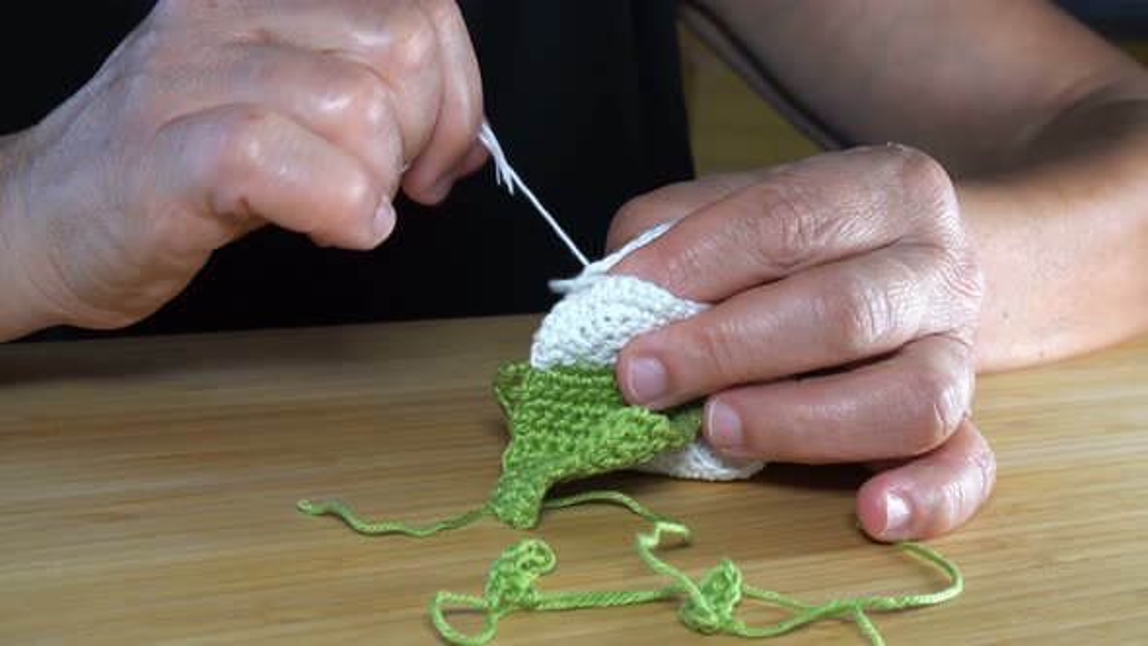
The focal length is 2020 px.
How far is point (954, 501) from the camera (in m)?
0.480
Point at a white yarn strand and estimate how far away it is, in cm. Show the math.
Pixel: (518, 183)
Edges: (479, 131), (586, 265)
Size in pixels = √((586 - 479)² + (265 - 131)²) = 171 px
True size ≈ 4.5 cm
Distance = focal length · true size / size in pixels = 2020 · 4.5 / 171 = 53.2 cm
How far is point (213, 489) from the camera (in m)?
0.482
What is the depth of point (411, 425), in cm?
52.9
